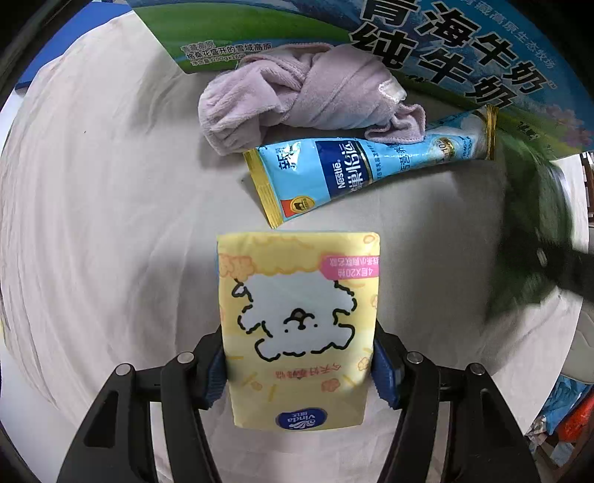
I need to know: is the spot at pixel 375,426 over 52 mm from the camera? Yep
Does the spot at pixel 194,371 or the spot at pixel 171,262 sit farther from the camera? The spot at pixel 171,262
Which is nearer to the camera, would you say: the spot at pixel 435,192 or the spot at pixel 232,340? The spot at pixel 232,340
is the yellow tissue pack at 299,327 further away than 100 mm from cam Nope
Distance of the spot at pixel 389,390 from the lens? 65 mm
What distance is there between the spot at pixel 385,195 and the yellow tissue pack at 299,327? 89 mm
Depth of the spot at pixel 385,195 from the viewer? 123 mm
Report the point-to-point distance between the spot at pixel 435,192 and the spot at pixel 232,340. 138 mm
